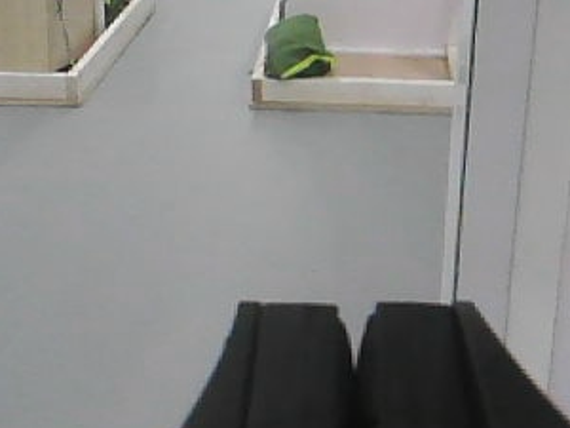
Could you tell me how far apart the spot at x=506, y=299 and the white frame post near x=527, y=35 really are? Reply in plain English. The distance is about 0.16 m.
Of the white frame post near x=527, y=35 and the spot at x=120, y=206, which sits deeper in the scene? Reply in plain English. The farther one is the spot at x=120, y=206.
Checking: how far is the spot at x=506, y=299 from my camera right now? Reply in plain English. It's 0.56 m away.
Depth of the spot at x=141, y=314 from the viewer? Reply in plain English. 1.80 m or so.
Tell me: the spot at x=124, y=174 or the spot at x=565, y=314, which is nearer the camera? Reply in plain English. The spot at x=565, y=314 is nearer the lens.
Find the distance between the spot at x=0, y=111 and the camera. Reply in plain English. Somewhere near 2.77 m.
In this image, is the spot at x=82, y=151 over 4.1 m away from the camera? no
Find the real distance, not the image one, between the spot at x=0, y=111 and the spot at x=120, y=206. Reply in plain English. 0.77 m or so.
